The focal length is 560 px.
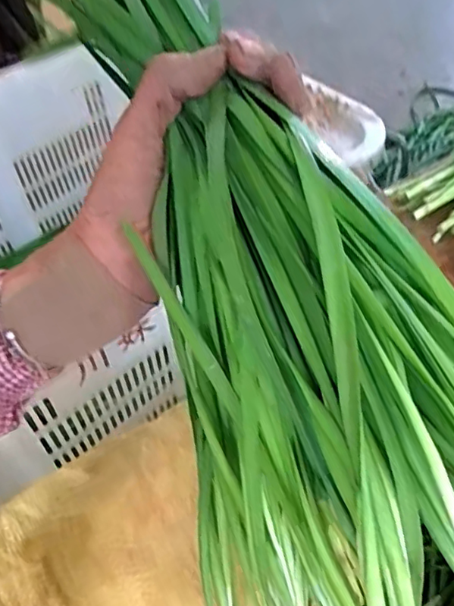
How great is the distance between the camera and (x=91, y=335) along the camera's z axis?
29.0 centimetres

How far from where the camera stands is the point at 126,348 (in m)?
0.59

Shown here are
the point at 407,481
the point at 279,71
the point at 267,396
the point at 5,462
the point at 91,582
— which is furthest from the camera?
the point at 5,462

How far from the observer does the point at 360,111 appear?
0.72 metres

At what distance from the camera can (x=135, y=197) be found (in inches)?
10.71

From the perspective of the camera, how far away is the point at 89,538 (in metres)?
0.32

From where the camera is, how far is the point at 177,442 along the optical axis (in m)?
0.36

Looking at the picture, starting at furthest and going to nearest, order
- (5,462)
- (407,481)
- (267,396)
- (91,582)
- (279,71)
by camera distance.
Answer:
(5,462) → (91,582) → (279,71) → (267,396) → (407,481)

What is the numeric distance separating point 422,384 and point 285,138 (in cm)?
11.5

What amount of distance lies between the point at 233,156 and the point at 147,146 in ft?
0.14

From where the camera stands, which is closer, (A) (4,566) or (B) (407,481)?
(B) (407,481)

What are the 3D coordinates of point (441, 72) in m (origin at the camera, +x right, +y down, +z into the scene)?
(0.568, -0.580, 1.601)

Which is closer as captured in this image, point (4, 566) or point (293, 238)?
point (293, 238)

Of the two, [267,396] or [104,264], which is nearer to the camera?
[267,396]

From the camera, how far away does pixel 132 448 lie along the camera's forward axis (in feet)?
1.23

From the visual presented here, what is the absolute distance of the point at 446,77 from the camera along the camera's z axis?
5.281 feet

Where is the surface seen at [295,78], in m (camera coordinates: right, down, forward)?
(0.029, -0.087, 0.251)

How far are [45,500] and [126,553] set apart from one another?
0.09 m

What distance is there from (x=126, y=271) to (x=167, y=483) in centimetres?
14.4

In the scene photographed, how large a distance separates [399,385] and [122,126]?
0.17 m

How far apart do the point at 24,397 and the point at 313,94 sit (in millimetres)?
586

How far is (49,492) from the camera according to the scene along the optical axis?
0.39m

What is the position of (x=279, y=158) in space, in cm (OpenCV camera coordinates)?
(2.2, -5.6, 24.5)
